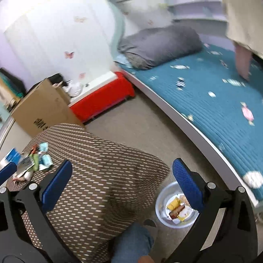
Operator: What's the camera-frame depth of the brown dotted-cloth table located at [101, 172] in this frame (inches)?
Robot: 9.3 in.
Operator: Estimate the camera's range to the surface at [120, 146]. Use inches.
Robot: 12.8 in.
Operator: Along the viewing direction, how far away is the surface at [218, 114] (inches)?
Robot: 20.5 in.
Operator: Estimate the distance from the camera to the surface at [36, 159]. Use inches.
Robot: 12.2 in.
